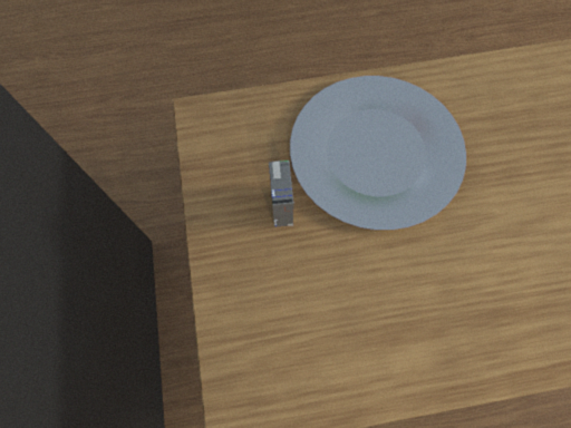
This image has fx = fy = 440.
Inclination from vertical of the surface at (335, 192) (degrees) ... 77
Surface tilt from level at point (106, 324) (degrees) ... 90
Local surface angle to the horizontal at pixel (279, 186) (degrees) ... 0
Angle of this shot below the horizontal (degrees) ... 69
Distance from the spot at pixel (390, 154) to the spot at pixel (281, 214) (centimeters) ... 20
